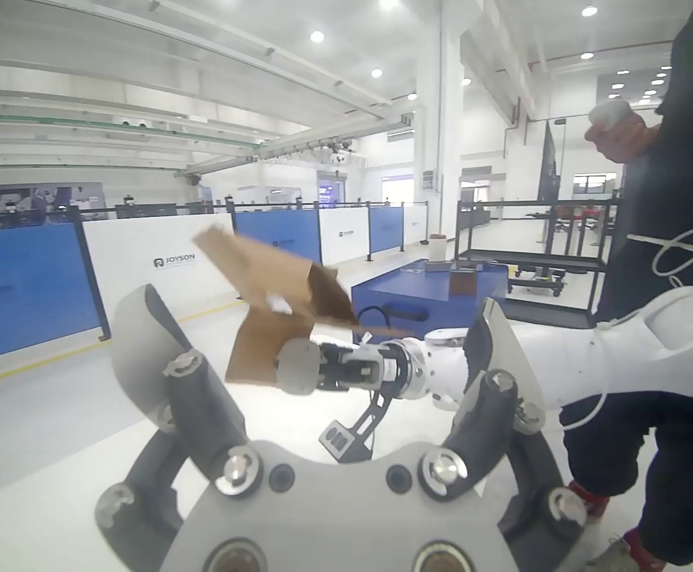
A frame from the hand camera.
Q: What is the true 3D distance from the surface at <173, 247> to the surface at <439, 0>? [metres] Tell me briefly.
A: 6.13 m or so.
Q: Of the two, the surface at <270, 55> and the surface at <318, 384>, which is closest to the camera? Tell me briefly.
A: The surface at <318, 384> is nearer the lens.
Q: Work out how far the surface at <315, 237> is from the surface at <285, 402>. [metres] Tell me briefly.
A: Just about 3.80 m.
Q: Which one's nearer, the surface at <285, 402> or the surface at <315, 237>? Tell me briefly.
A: The surface at <285, 402> is the nearer one.
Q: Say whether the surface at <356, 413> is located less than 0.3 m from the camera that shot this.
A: No.
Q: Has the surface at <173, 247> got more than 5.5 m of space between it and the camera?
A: No.
